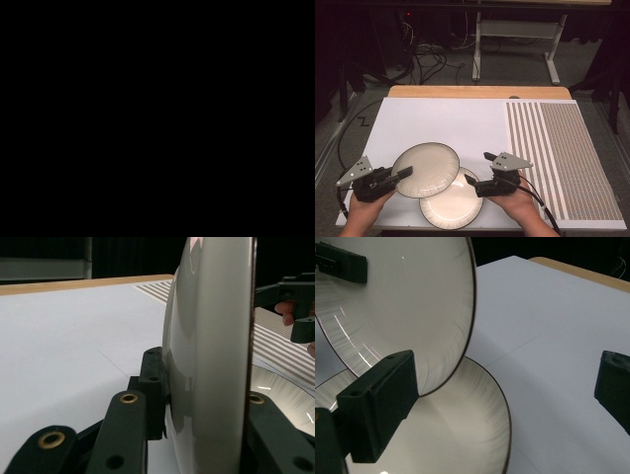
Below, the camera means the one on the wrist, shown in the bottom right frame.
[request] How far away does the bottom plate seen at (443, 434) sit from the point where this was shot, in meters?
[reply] 0.189 m
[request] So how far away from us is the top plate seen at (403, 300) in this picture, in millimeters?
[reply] 184 mm
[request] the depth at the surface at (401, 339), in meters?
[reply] 0.196 m
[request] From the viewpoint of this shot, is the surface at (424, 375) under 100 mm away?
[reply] no
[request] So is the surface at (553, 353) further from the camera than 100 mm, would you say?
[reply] yes
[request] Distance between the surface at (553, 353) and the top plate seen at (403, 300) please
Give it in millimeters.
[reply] 182 mm
